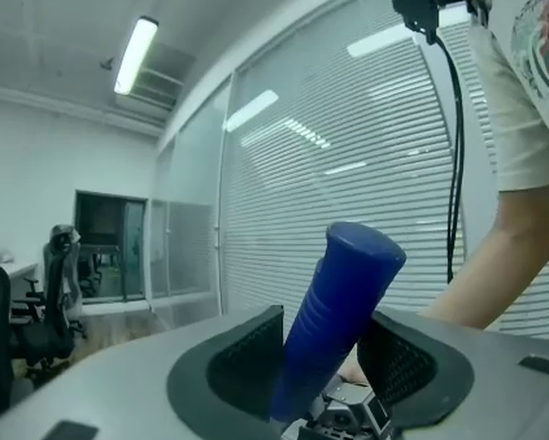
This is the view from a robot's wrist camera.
Seen from the camera, point column 157, row 107 lies at a depth of 9.4 ft.
Looking through the camera, point column 205, row 65 is about 6.7 ft away.
Out of point column 257, row 281 and point column 165, row 149, the one further from the camera is point column 165, row 149.
The camera is separated from point column 402, row 306 by 1.6 ft.
Of point column 327, row 29 and point column 199, row 231, the one farther from the camera is point column 199, row 231.
